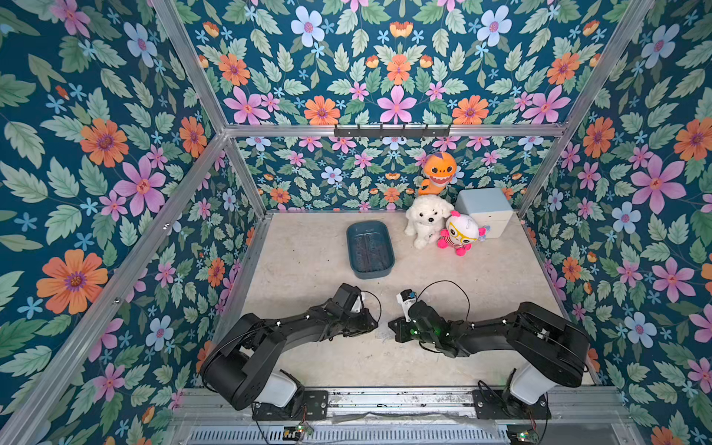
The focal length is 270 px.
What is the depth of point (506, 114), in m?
0.924
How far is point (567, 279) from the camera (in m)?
0.990
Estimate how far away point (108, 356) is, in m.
0.577
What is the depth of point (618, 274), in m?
0.780
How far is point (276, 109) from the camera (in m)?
0.909
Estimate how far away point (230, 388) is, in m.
0.430
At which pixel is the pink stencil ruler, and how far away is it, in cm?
(366, 247), 109.4 cm
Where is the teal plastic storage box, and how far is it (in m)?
(370, 244), 1.119 m
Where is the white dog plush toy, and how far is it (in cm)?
(426, 214), 98.1 cm
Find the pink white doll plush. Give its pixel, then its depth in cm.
(461, 231), 96.5 cm
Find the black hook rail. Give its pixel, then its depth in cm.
(400, 131), 93.0 cm
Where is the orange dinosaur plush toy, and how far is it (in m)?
(440, 168), 0.983 m
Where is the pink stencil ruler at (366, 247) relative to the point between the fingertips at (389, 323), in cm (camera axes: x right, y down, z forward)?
-8.5, -24.2, 20.6
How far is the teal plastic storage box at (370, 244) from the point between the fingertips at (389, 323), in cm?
34.9
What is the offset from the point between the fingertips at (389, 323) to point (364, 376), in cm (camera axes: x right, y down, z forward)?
-7.8, 13.0, -8.1
